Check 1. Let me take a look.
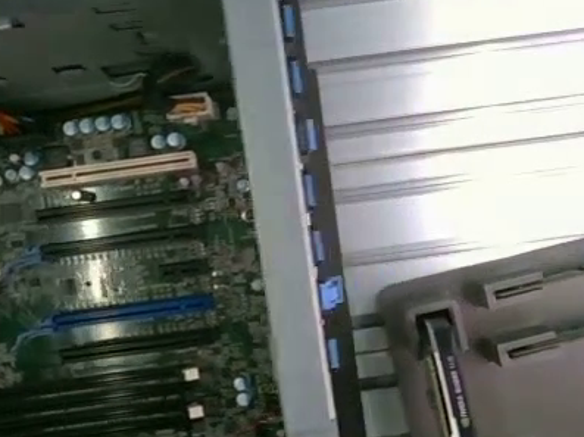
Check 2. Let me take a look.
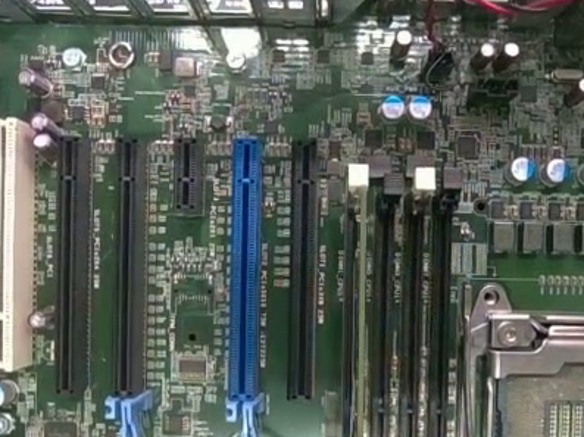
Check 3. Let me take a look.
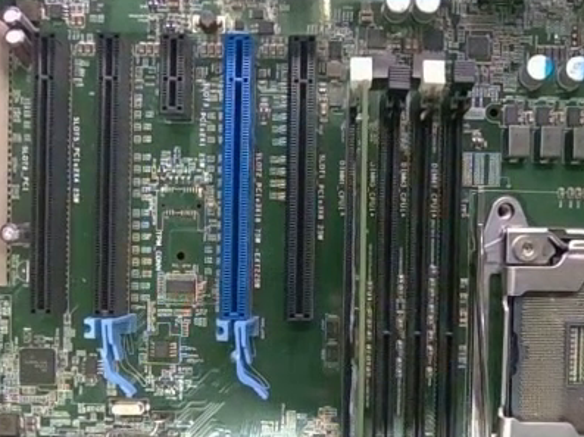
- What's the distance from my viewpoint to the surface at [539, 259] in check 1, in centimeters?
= 35.0
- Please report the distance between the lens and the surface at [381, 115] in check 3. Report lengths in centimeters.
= 19.0
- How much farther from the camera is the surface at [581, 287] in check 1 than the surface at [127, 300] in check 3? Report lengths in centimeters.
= 15.0
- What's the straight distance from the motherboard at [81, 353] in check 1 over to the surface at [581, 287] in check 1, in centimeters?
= 30.6
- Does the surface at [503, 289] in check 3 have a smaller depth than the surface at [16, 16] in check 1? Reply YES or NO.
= YES.
